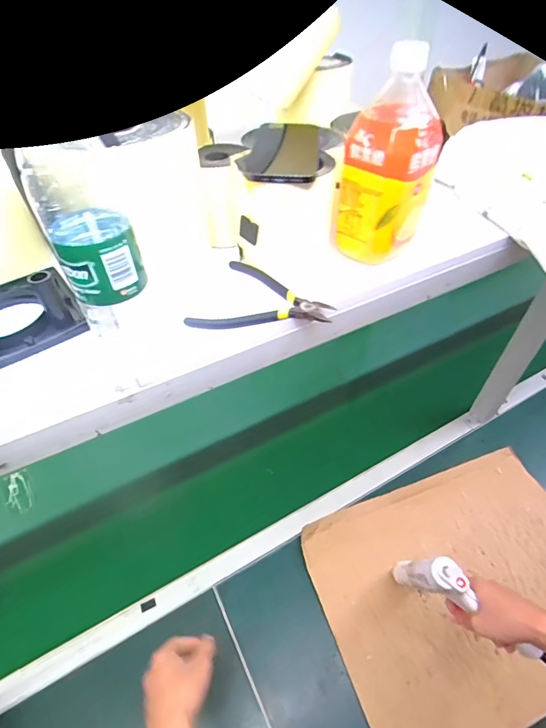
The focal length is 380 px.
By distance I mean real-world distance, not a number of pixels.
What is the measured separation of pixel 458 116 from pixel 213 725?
118.9 centimetres

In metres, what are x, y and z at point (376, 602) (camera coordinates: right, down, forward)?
(0.174, 0.401, 0.639)

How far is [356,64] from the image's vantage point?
61.7cm

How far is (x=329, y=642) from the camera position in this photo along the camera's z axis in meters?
0.60

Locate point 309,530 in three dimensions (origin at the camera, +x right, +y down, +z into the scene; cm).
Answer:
(6.8, 30.9, 70.8)

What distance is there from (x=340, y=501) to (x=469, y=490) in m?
0.26

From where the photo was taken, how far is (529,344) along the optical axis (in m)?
0.69

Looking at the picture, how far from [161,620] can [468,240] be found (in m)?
0.80

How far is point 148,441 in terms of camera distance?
3.851 feet

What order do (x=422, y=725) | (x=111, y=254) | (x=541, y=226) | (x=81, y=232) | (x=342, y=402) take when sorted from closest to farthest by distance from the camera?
(x=111, y=254) < (x=81, y=232) < (x=541, y=226) < (x=422, y=725) < (x=342, y=402)

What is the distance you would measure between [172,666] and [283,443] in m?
0.76

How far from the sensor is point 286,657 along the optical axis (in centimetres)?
59.5

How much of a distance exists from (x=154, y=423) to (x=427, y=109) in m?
1.05

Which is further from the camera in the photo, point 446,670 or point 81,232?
point 446,670

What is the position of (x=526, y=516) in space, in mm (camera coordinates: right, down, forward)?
(479, 288, 718)

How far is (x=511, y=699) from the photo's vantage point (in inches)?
21.46

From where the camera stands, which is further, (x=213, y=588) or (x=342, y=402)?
(x=342, y=402)

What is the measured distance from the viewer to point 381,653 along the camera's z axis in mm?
595

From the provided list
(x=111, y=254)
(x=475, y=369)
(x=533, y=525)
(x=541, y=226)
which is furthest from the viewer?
(x=475, y=369)

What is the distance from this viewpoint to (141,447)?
1162 mm

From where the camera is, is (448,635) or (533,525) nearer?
(448,635)

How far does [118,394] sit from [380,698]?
0.59 meters

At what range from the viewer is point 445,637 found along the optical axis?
0.60 meters
